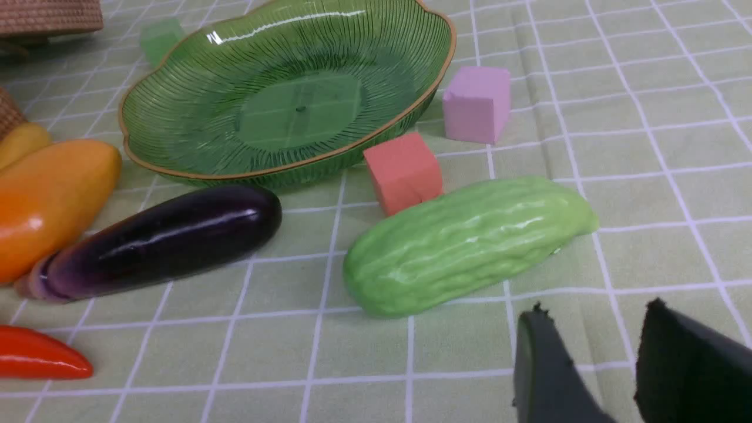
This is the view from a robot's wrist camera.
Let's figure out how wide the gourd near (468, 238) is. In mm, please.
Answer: about 47 millimetres
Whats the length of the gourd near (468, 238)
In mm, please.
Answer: about 118 millimetres
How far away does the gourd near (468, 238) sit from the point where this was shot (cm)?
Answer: about 23.5 centimetres
